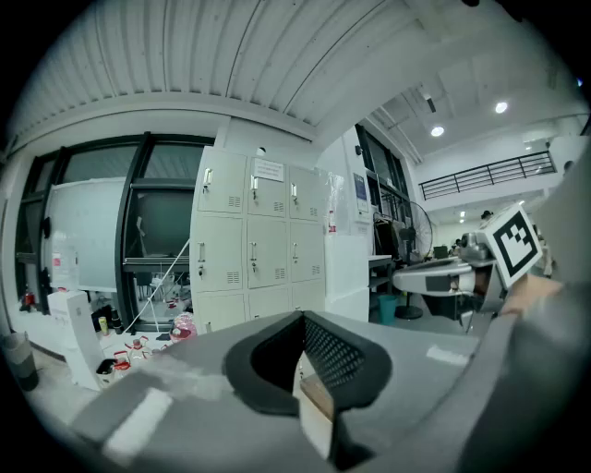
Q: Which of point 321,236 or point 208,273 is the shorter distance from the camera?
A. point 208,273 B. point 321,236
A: A. point 208,273
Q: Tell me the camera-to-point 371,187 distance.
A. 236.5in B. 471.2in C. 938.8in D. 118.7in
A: D. 118.7in
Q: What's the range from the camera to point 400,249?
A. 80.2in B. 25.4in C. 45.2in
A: A. 80.2in
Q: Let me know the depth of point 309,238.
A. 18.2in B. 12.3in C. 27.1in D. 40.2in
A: D. 40.2in
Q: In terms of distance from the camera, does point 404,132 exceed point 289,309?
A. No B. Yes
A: B. Yes
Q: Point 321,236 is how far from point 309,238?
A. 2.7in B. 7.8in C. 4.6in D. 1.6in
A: C. 4.6in
